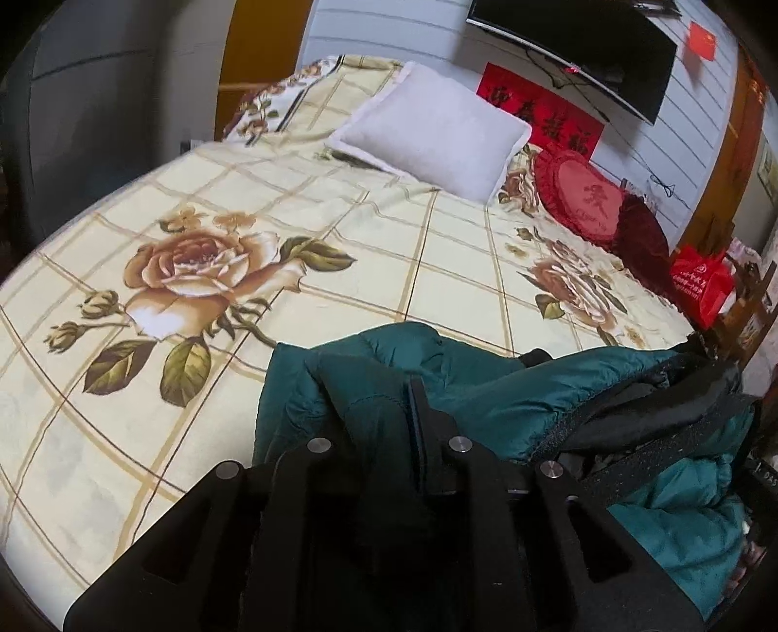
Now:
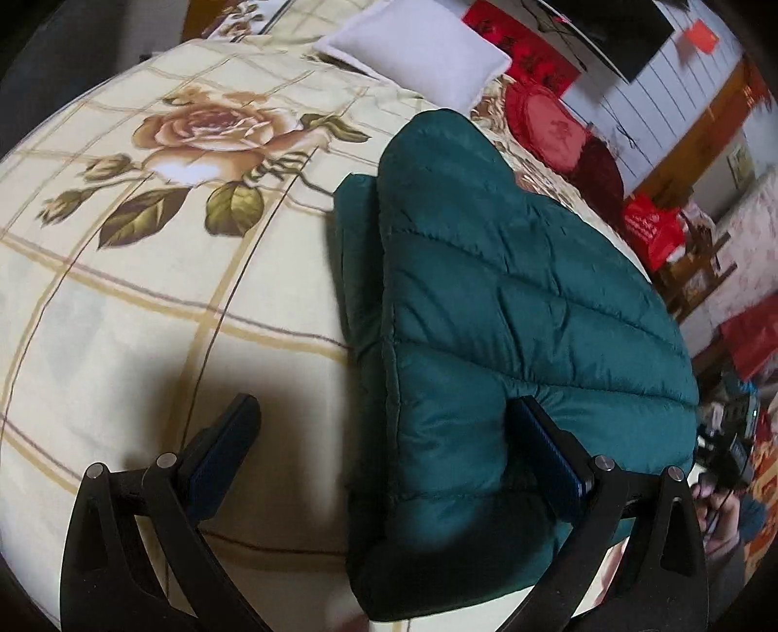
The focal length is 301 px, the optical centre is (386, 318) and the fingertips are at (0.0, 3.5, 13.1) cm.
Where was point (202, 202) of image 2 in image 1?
[161, 360]
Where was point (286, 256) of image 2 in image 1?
[219, 430]
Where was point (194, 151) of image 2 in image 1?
[169, 295]
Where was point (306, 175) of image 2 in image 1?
[262, 328]
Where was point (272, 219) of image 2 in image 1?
[213, 388]
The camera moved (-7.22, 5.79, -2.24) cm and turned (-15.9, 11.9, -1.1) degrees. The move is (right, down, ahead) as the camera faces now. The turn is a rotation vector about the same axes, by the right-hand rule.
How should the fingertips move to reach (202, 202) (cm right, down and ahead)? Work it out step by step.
Match in image 1: (161, 360)
Lens distortion: too large to triangulate
Depth by eye: about 15.3 cm
Right of the camera: about -11.5 cm
Down from the camera: about -7.3 cm
From the fingertips = (right, down, depth) - fingertips = (-11.5, -7.3, 15.3) - (0.0, 3.5, 13.1) = (-11.5, -10.8, 2.2) cm
Between the fingers? no
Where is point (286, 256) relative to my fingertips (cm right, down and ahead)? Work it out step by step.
Match in image 1: (219, 430)
Lens distortion: too large to triangulate
Depth by eye: about 15.9 cm
Right of the camera: about -5.6 cm
Down from the camera: about -3.4 cm
From the fingertips = (right, down, depth) - fingertips = (-5.6, -3.4, 15.9) - (0.0, 3.5, 13.1) = (-5.6, -6.9, 2.8) cm
Between the fingers? no
